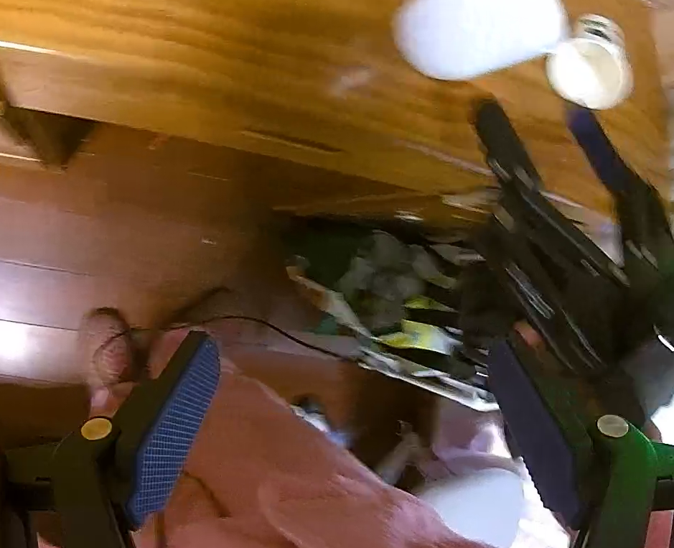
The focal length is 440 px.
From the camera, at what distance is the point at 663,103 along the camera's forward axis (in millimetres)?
542

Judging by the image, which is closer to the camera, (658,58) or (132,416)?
(132,416)

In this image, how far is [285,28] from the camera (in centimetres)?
21.3

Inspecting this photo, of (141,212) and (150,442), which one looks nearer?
(150,442)

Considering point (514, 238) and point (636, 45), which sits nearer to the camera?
point (514, 238)

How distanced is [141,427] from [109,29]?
0.604 ft

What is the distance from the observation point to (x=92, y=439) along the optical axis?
0.073 m

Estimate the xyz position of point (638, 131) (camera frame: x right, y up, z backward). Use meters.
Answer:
(0.404, 0.179, -0.469)

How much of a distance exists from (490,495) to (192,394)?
92.6 cm

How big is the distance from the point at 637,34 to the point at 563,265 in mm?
609

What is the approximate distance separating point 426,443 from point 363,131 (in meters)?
1.105

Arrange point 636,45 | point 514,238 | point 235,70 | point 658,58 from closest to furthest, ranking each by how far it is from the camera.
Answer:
point 514,238, point 235,70, point 636,45, point 658,58

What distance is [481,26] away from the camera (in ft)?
0.651

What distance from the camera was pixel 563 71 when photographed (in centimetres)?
33.2

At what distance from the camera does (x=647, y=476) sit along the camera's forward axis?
0.181ft

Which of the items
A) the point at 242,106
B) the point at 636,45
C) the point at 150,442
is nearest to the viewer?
the point at 150,442

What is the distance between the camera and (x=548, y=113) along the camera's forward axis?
1.123 feet

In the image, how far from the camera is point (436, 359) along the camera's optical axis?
853 millimetres

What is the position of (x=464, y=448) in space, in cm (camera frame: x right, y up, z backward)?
(31.9, -45.2, -103.8)

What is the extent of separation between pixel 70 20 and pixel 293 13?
0.122m

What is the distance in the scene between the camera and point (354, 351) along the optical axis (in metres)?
0.858

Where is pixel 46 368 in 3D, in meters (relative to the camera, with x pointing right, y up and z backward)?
(-0.599, -0.212, -0.760)

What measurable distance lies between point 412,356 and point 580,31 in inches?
27.64
